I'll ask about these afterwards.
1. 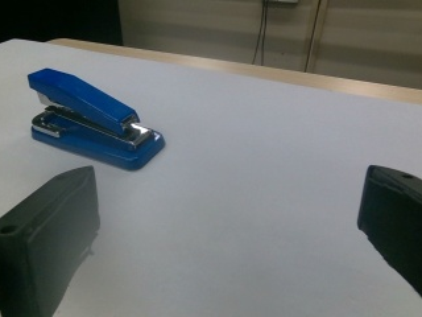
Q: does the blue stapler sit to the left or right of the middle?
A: left
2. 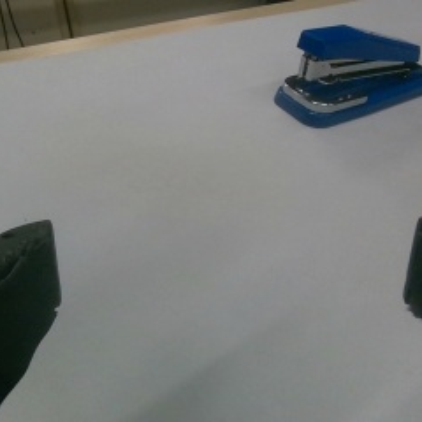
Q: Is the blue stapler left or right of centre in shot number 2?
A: right
